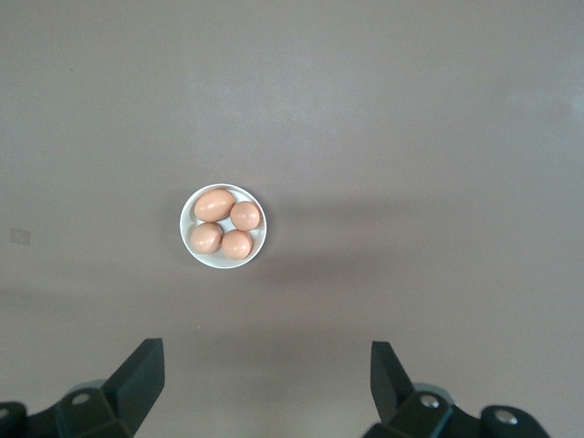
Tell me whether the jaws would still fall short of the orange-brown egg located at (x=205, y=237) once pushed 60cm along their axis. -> nope
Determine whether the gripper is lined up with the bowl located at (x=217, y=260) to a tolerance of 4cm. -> nope
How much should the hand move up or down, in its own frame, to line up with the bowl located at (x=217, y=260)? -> Shift 3.6cm down.
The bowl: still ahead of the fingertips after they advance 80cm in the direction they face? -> nope
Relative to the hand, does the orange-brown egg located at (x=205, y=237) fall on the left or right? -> From what I can see, left.
